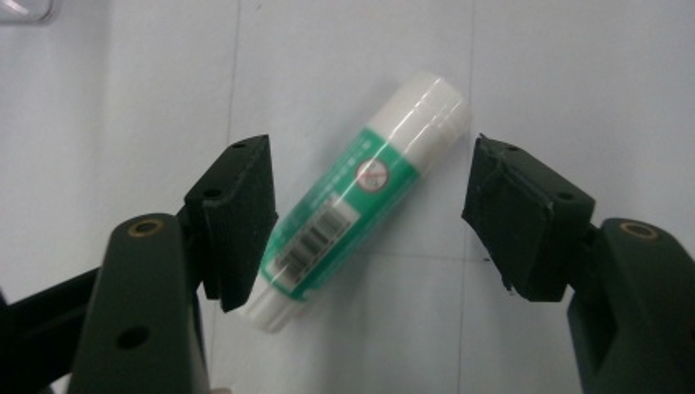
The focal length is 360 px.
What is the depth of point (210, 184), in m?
0.080
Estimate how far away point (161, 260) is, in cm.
6.4
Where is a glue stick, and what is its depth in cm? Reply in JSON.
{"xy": [361, 197], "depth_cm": 10.8}
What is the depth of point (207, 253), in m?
0.078
